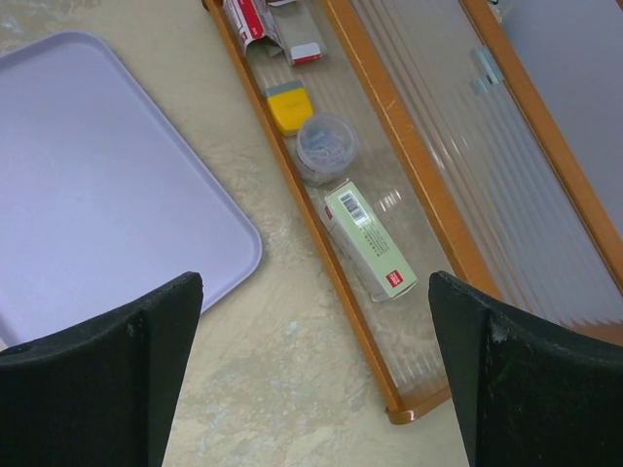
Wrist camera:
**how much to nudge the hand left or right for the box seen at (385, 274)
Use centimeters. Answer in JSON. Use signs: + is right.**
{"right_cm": 6.2}

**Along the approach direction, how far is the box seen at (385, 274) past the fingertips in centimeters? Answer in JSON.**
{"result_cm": 10.9}

